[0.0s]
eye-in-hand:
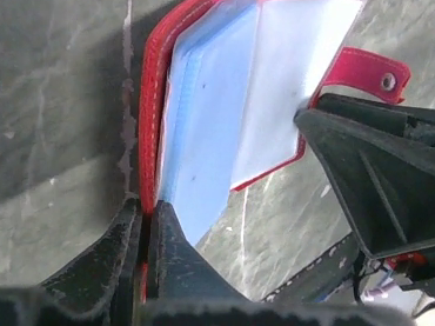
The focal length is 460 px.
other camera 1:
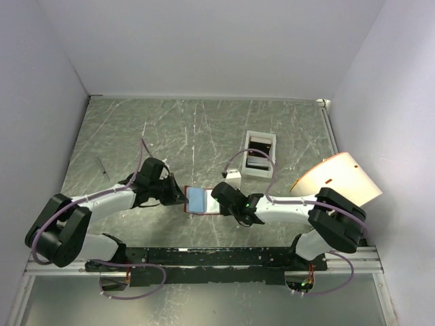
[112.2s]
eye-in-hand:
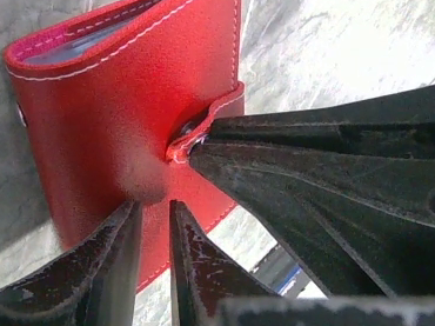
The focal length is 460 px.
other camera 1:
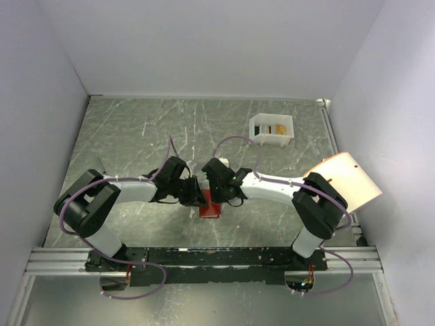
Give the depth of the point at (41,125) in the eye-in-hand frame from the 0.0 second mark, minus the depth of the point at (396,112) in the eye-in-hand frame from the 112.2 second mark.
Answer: 22mm.
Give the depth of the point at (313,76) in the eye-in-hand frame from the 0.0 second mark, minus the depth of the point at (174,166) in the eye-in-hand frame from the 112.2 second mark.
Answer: 75mm.
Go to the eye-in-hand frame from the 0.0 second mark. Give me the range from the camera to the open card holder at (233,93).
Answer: Around 165mm.
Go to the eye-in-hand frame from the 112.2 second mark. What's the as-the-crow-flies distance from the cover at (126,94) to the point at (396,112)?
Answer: Around 68mm.
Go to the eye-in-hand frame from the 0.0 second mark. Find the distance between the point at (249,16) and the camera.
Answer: Around 154mm.
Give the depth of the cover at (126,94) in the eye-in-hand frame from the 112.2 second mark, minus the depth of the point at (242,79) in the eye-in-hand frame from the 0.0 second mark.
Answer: -48mm.
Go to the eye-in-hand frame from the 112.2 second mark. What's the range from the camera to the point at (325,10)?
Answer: Around 225mm.
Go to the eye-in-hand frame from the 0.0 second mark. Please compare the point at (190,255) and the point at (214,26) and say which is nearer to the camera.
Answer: The point at (190,255).
